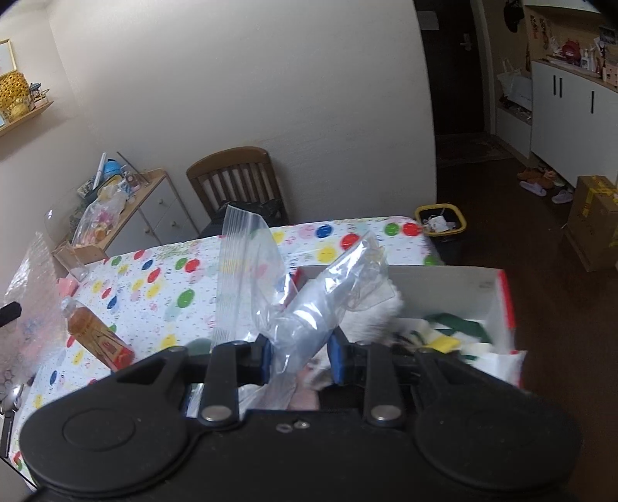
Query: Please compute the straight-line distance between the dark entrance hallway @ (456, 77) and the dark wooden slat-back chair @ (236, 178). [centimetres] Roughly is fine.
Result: Roughly 234 cm
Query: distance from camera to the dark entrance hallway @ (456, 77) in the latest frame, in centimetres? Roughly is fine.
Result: Roughly 201 cm
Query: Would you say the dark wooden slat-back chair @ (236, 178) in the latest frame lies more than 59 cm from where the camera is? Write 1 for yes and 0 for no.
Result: 1
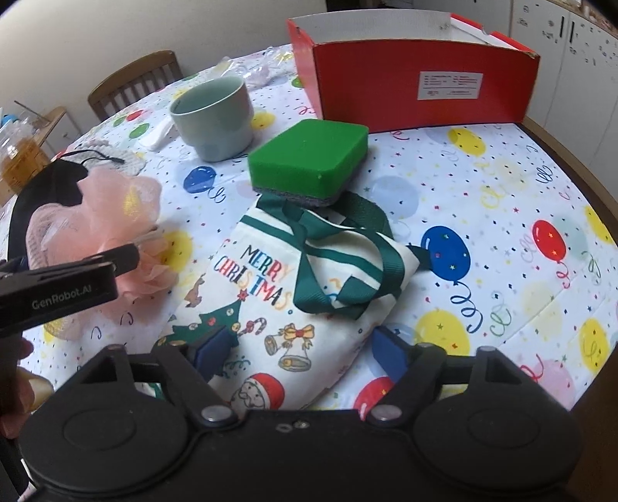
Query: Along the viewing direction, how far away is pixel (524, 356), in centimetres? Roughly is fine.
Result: Roughly 14 cm
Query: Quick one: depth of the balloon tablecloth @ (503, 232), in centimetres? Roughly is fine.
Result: Roughly 19 cm
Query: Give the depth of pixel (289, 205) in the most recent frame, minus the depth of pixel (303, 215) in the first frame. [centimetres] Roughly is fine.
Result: -123 cm
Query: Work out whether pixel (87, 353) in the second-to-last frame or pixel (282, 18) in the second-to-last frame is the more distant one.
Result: Pixel (282, 18) in the second-to-last frame
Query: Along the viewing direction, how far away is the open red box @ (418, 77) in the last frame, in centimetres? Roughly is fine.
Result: Roughly 22 cm
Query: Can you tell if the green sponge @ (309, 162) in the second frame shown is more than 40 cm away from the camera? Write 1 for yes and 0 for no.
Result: 0
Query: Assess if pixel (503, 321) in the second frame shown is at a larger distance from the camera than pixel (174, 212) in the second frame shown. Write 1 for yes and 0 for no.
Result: 0
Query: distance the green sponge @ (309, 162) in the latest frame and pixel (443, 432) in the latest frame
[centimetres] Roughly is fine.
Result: Roughly 18 cm
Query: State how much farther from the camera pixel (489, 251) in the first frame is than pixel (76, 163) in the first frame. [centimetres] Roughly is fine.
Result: Roughly 35 cm
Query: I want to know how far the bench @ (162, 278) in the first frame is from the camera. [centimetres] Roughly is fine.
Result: Roughly 64 cm
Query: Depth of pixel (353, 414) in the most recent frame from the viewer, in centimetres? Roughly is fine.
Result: Roughly 6 cm
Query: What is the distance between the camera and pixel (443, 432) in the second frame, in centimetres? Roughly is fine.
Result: Roughly 5 cm
